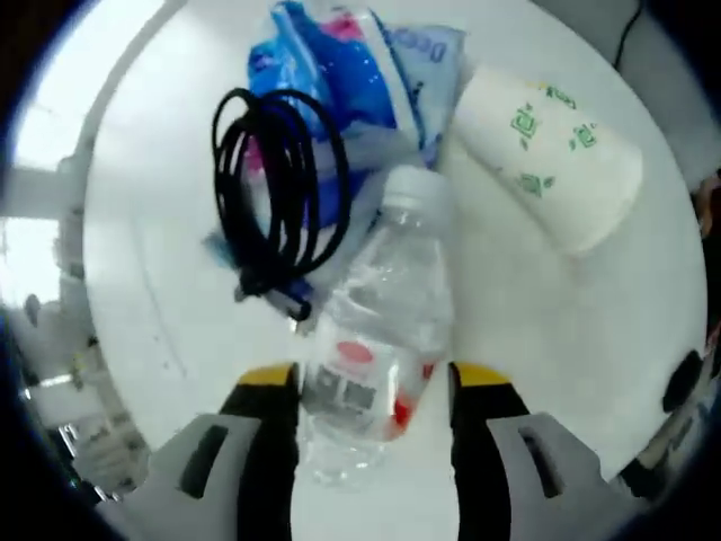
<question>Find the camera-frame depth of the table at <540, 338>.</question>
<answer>Close to 11.4 centimetres.</answer>
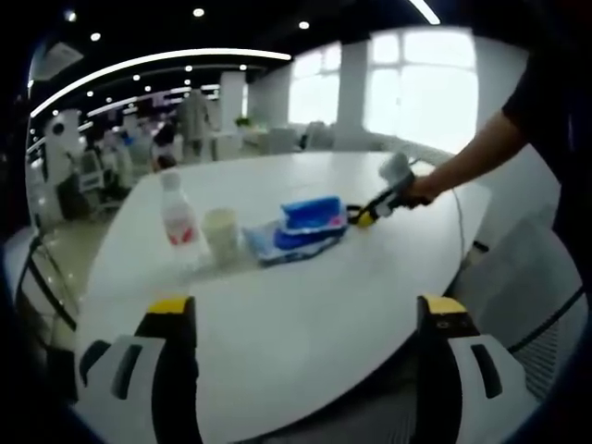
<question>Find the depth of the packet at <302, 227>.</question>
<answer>Close to 40.8 centimetres.</answer>
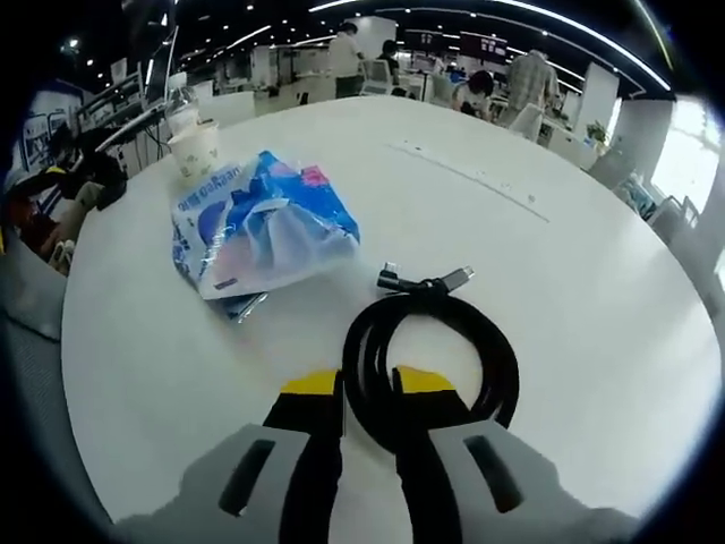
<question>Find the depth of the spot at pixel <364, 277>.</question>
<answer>Close to 17.3 centimetres.</answer>
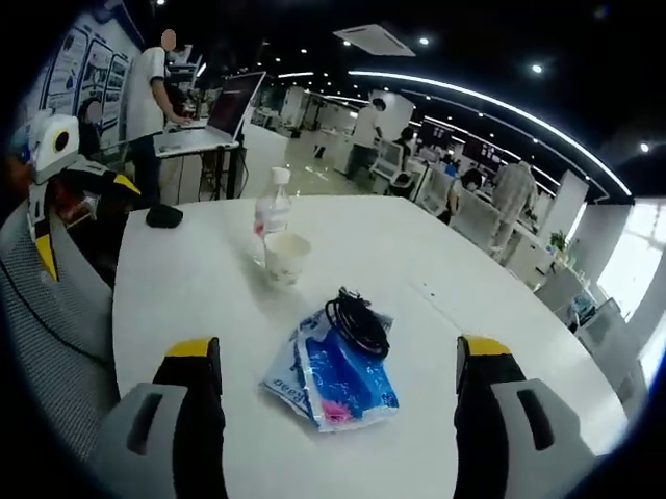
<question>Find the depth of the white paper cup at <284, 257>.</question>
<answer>Close to 30.0 centimetres.</answer>
